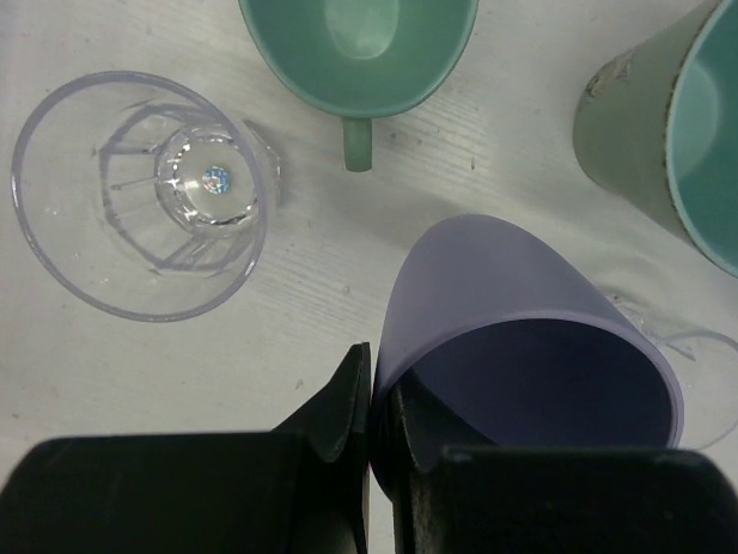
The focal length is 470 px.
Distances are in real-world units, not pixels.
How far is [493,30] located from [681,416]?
18.8 cm

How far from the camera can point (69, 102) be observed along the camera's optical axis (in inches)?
5.91

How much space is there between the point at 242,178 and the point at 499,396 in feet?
0.534

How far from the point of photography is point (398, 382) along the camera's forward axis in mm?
104

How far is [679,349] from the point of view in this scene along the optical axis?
0.897 ft

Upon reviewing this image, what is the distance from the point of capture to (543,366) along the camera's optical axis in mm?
159

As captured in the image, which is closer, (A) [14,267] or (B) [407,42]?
(B) [407,42]

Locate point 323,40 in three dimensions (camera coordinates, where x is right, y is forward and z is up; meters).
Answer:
(-0.020, 0.213, 0.106)

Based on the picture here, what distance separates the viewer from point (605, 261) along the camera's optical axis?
0.256m

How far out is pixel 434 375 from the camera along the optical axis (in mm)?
161

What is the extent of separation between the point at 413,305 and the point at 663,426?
0.068 m

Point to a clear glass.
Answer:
(140, 190)

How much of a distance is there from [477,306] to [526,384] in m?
0.071

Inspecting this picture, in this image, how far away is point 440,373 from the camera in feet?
0.533

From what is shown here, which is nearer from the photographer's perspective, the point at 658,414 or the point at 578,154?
the point at 658,414

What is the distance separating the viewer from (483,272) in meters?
0.121

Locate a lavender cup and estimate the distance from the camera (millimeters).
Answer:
[517,304], 99 millimeters

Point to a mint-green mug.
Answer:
(357, 46)

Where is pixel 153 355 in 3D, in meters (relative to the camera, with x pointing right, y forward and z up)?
(-0.123, 0.270, -0.045)
